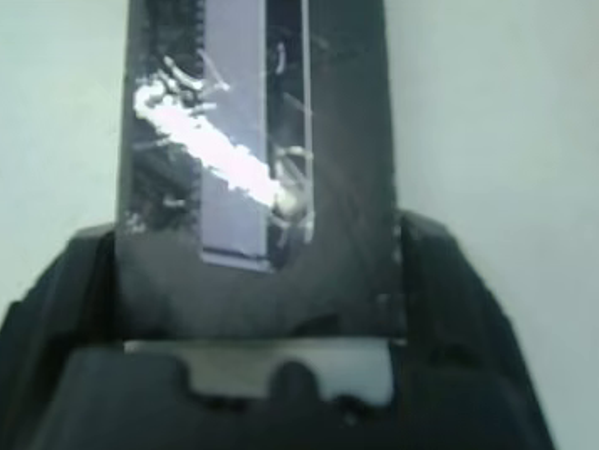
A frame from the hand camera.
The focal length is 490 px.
Tell which is farther away: the point at (457, 202) or the point at (373, 5).
The point at (457, 202).
For my depth test, please say which of the point at (462, 361) and the point at (596, 128) is the farther object.
The point at (596, 128).
distance the point at (531, 118) and the point at (462, 361)
Approx. 3 inches.
Is the point at (111, 54) nearer the camera than the point at (197, 44), or is it the reverse?
The point at (197, 44).
What's the range from the camera to the point at (531, 118)?
Approx. 5 inches.
